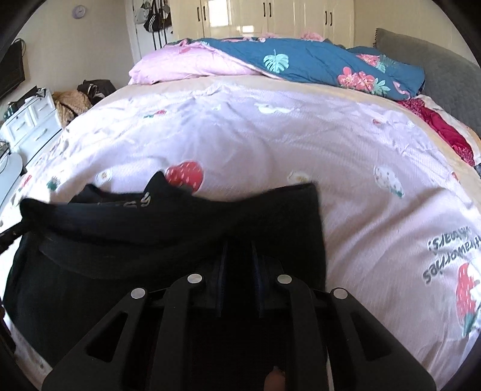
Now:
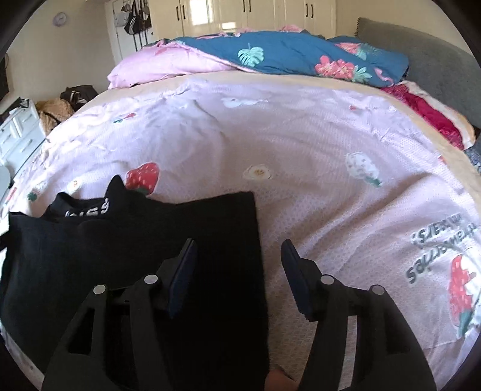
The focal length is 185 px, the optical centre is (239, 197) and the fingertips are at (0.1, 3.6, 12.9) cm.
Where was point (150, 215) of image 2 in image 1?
[201, 212]
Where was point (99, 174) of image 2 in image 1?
[133, 168]
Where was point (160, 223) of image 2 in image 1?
[214, 220]
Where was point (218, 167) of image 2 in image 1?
[261, 170]
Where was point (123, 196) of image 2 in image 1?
[167, 192]
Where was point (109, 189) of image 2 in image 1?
[150, 184]
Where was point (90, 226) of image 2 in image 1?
[130, 220]
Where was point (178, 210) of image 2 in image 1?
[232, 208]
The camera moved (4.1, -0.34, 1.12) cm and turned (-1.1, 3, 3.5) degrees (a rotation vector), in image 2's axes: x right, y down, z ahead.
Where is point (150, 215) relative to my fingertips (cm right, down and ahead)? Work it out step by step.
Same point in image 1: (201, 212)
Lens distortion: too large to triangulate
Depth by eye ≈ 16.5 cm
Right of the camera ≈ -8.6 cm
Down from the camera ≈ 1.7 cm
From the fingertips = (right, down, depth) − fingertips = (-8.6, 1.7, 16.5) − (0.1, 3.6, 12.9) = (-8.7, -1.9, 3.6) cm
Between the fingers? no
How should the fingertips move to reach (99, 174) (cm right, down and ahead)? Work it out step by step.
Same point in image 1: (133, 168)
Lens distortion: too large to triangulate
Depth by eye ≈ 23.1 cm
Right of the camera ≈ -22.3 cm
Down from the camera ≈ -3.6 cm
From the fingertips = (right, down, depth) − fingertips = (-22.3, -3.6, 23.1) − (0.1, 3.6, 12.9) = (-22.4, -7.2, 10.2) cm
Between the fingers? no
